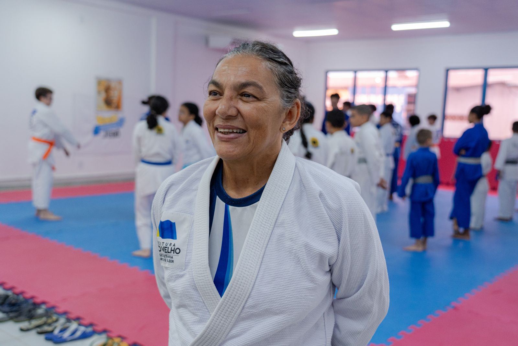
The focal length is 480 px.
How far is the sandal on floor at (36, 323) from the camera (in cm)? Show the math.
Edge pixels: (19, 328), (58, 316)
True size ≈ 27.7 cm
Apparent size = √((58 - 19)² + (328 - 316)²) = 41 px
Depth = focal length · true size / apparent size = 480 · 27.7 / 41 = 324.3 cm
